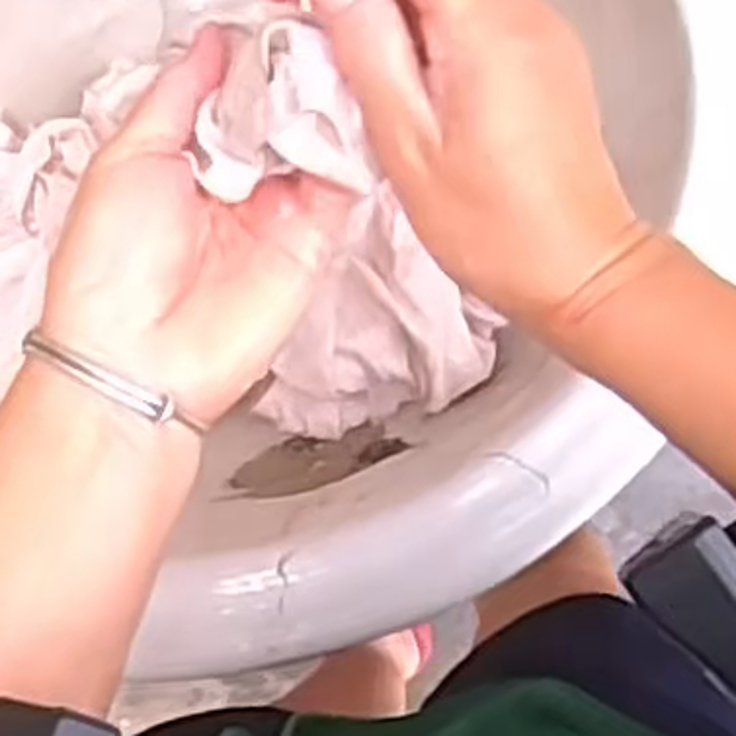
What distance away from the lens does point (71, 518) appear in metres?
0.354

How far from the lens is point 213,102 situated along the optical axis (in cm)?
39.5

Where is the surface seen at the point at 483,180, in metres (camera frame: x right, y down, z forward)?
(0.033, -0.053, 0.357)

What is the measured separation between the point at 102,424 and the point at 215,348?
40mm

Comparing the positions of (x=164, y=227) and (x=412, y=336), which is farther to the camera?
(x=412, y=336)

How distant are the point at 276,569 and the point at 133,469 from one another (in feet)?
0.530

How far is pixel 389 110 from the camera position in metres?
0.357

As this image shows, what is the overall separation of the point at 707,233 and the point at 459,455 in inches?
5.47

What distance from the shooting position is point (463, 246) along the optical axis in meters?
0.368

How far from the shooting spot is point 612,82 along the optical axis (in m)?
0.553

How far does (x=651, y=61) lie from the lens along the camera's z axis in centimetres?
53.5

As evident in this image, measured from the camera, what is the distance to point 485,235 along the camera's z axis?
364 millimetres

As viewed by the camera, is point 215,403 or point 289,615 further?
point 289,615

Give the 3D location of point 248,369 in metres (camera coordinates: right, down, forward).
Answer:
(-0.036, 0.000, 0.385)

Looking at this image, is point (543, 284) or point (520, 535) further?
point (520, 535)

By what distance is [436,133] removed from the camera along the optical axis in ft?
1.162

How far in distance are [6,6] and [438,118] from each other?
0.282m

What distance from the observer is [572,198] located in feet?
1.222

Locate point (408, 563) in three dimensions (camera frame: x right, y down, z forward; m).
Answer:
(0.017, 0.078, 0.522)

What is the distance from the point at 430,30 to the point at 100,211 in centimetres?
11.1

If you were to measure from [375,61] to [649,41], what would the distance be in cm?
22.3
